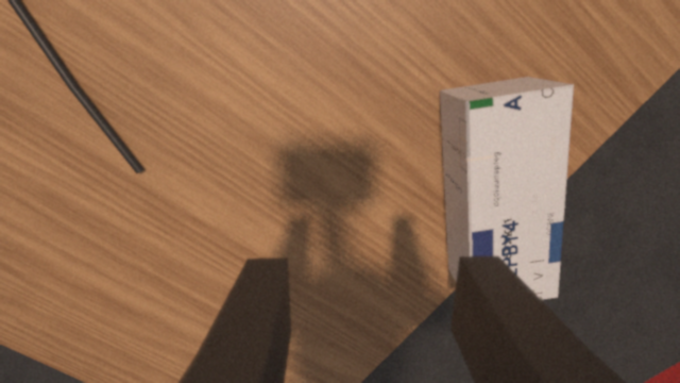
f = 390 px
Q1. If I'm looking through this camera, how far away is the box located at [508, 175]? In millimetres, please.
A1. 149

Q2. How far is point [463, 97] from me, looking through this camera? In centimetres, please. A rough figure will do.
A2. 15

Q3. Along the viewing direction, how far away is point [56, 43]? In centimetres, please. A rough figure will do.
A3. 16

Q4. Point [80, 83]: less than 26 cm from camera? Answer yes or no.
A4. Yes.

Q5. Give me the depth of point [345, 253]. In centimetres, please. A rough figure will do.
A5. 20

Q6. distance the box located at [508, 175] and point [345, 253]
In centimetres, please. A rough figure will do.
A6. 9

